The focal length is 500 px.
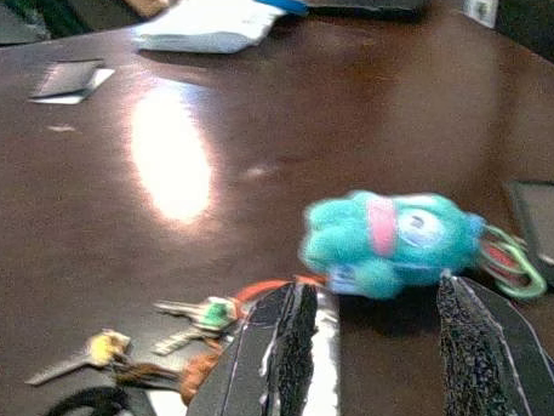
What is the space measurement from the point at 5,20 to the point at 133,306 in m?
0.858

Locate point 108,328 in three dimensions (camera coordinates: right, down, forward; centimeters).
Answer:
(-9.5, 6.8, 28.3)

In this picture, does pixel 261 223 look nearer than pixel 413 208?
No

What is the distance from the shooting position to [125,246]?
33.8 cm

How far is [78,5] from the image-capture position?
2.944 ft

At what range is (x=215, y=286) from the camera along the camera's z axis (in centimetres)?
29.9

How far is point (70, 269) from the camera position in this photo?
1.066 ft

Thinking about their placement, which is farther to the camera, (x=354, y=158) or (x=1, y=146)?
(x=1, y=146)

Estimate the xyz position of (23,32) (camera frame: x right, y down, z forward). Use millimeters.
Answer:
(-460, -319, 954)

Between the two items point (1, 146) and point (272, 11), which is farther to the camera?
point (272, 11)

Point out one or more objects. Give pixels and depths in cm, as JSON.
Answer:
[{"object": "keys", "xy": [216, 313], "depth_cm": 27.6}]

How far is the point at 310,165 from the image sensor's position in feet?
1.290

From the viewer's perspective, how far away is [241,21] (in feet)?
1.886

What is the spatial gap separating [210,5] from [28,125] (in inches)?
10.22

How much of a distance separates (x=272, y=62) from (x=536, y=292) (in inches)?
15.29

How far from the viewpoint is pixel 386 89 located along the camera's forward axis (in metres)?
0.482

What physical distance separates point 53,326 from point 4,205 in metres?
0.146

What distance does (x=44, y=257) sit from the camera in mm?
337
